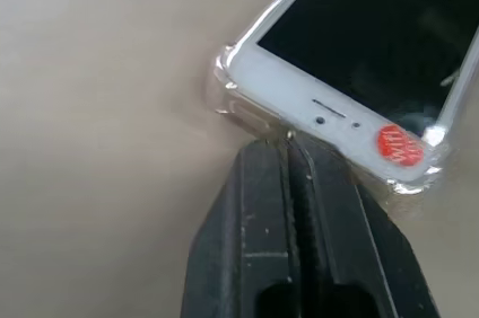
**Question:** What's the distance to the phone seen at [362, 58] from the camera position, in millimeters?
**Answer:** It's 123 mm away.

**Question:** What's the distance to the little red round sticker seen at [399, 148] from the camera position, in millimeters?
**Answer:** It's 108 mm away.

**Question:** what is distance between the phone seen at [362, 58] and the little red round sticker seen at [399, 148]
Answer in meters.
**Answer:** It comes to 0.029 m.

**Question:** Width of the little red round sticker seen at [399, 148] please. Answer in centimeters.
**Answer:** About 1.2 cm across.

